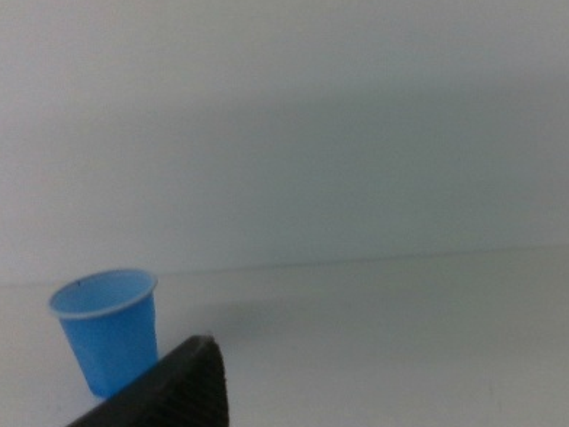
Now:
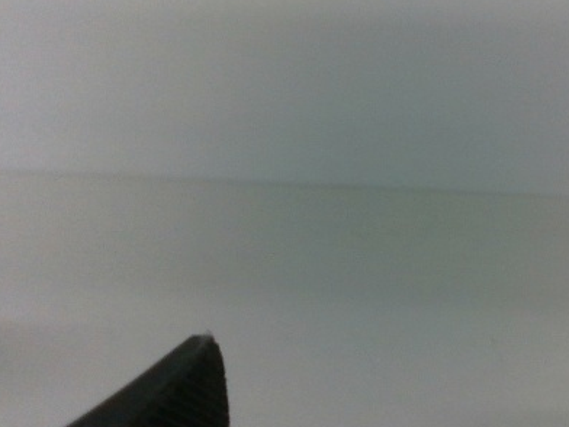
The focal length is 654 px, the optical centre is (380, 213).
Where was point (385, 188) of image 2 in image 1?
[373, 259]
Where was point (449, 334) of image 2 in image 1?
[449, 388]
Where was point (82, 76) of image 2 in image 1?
[69, 186]
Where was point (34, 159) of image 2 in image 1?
[26, 272]
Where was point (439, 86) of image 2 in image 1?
[412, 154]
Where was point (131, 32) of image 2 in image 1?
[113, 139]
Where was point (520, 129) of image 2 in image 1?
[496, 186]
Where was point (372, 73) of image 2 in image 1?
[346, 149]
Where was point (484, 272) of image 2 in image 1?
[478, 325]
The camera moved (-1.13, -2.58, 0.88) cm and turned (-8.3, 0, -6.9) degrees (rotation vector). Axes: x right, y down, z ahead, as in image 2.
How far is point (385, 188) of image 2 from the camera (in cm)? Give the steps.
In image 1: (373, 259)
Lens distortion: small
Without the rotation = (373, 259) rotated by (8.3, 0, 6.9) degrees = (373, 163)
Disparity in y = 163 − 188 = -25 px
Pixels from centre = 163 − 213 = -50 px
Depth = (focal length × move down − pixels from centre × move ahead) ÷ disparity = (654 × (-2.58) − (-50) × 0.88) ÷ (-25) = (-1687.32 − (-44)) ÷ (-25) = -1643.32 ÷ (-25) = 65.7 cm
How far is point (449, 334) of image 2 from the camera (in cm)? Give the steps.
In image 1: (449, 388)
Lens distortion: small
Without the rotation = (449, 388) rotated by (8.3, 0, 6.9) degrees = (432, 297)
Disparity in y = 297 − 334 = -37 px
Pixels from centre = 297 − 213 = 84 px
Depth = (focal length × move down − pixels from centre × move ahead) ÷ disparity = (654 × (-2.58) − 84 × 0.88) ÷ (-37) = (-1687.32 − 73.92) ÷ (-37) = -1761.24 ÷ (-37) = 47.6 cm
